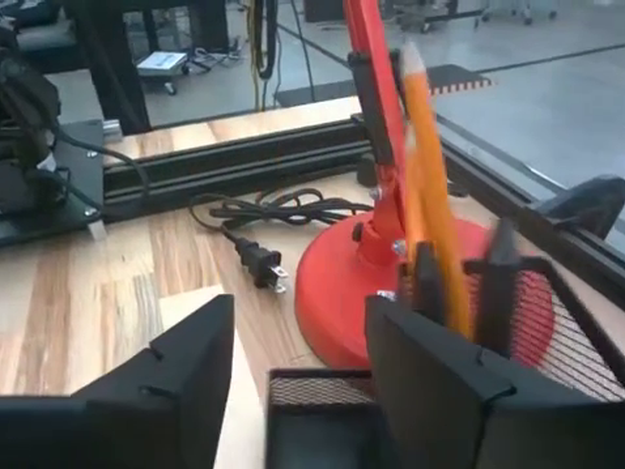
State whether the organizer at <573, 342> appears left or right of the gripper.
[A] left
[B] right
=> [B] right
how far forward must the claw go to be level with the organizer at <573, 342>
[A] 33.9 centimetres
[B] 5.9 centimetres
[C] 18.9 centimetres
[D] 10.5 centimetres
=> [D] 10.5 centimetres
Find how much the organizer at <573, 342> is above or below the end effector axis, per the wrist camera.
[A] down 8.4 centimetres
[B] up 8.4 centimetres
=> [A] down 8.4 centimetres
